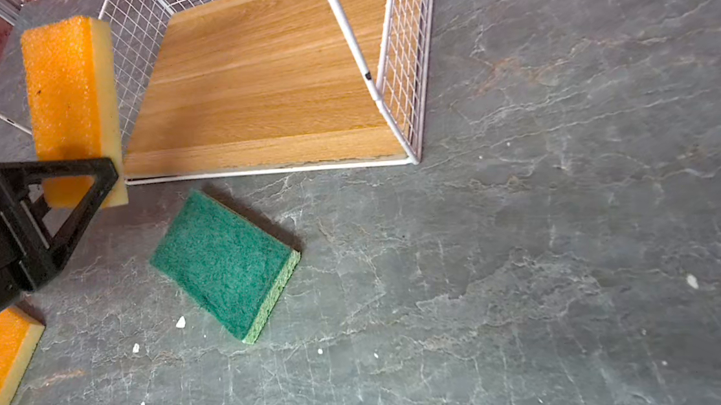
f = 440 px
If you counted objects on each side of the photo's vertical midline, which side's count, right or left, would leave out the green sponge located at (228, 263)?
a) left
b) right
b
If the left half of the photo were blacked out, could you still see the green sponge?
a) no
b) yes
a
